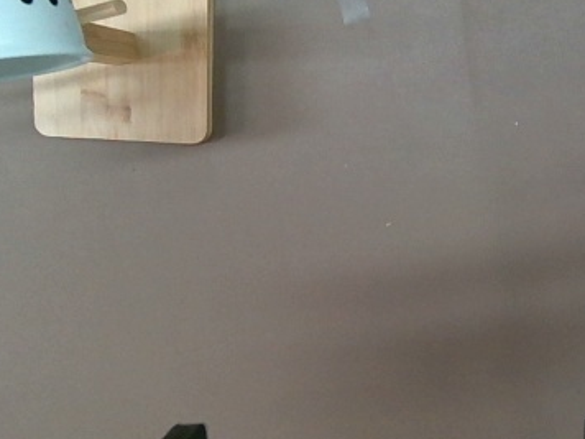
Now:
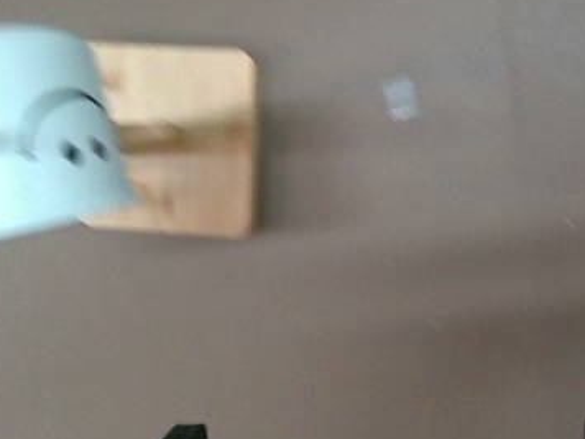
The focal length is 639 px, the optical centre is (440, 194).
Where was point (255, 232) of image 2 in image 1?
[214, 138]
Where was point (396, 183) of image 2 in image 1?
[351, 88]
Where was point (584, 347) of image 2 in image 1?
[532, 244]
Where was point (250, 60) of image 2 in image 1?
out of view
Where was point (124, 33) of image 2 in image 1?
out of view
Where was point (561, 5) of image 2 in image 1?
out of view
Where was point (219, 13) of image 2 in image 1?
out of view
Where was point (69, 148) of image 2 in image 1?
out of view
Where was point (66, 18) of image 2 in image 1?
out of view
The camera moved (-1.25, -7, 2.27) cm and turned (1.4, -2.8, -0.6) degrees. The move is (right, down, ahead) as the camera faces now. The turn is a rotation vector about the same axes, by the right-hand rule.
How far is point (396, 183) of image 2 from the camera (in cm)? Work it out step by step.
Same point in image 1: (351, 88)
Lens distortion: small
With the camera's turn undone = (351, 88) rotated by (-1.4, 2.8, 0.6) degrees = (384, 104)
Shift in y = 104 - 183 = -79 px
Pixels from centre = 104 - 194 = -90 px
Depth = (focal length * move down - pixels from centre * move ahead) / shift = (639 * (-7) - (-90) * 2.27) / (-79) = (-4473 - (-204.3)) / (-79) = -4268.7 / (-79) = 54.0 cm
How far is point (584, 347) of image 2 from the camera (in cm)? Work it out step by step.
Same point in image 1: (532, 244)
Lens distortion: small
With the camera's turn undone = (532, 244) rotated by (-1.4, 2.8, 0.6) degrees = (564, 261)
Shift in y = 261 - 347 = -86 px
Pixels from centre = 261 - 194 = 67 px
Depth = (focal length * move down - pixels from centre * move ahead) / shift = (639 * (-7) - 67 * 2.27) / (-86) = (-4473 - 152.09) / (-86) = -4625.09 / (-86) = 53.8 cm
